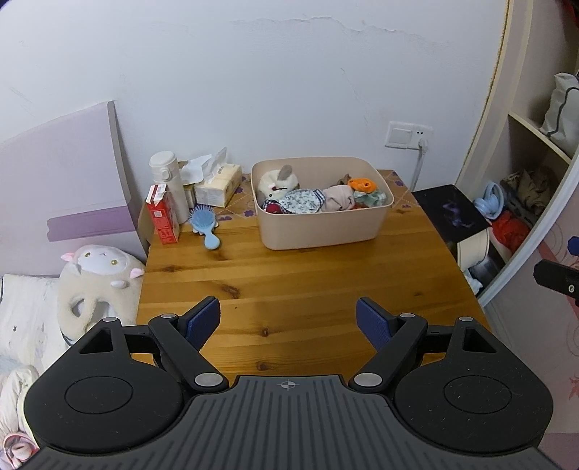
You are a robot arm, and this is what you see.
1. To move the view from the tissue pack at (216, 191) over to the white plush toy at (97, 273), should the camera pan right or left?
Left.
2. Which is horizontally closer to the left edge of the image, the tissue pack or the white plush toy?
The white plush toy.
